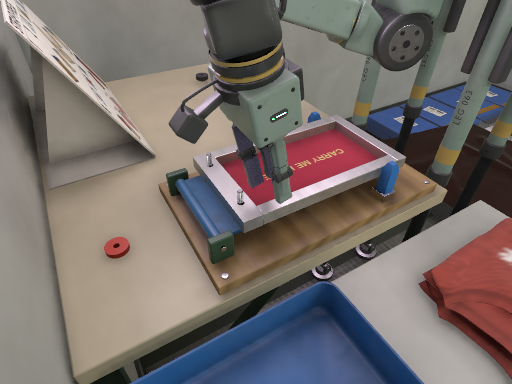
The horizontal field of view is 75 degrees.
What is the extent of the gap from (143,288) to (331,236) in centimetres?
26.9

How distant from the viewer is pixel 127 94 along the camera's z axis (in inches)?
35.03

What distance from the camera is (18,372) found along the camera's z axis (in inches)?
9.28

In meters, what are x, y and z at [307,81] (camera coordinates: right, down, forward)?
(0.310, -0.666, 2.015)

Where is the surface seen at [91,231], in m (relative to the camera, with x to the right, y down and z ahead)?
(-0.251, 0.060, 0.510)

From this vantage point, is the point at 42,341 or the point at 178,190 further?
the point at 178,190

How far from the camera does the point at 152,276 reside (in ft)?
1.471

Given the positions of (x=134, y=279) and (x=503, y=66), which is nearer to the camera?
(x=134, y=279)

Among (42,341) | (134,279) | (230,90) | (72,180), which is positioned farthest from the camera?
(72,180)

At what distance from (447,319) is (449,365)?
6.0cm

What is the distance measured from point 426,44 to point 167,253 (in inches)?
23.95

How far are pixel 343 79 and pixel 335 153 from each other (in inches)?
69.64

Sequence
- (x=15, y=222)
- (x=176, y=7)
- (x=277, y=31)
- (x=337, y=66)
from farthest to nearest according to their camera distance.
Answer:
(x=337, y=66)
(x=176, y=7)
(x=15, y=222)
(x=277, y=31)

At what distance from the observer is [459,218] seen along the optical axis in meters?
0.610

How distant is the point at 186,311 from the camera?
16.13 inches

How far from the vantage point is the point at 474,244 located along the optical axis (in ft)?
1.673

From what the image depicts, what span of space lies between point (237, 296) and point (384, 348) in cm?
18.1

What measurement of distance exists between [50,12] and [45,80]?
89.2cm

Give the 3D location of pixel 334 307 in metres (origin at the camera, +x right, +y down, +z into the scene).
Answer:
(0.104, 0.154, 0.444)

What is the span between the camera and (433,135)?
2190mm

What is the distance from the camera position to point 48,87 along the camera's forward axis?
0.569 meters

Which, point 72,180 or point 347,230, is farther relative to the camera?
point 72,180

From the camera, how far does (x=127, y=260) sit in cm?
46.8
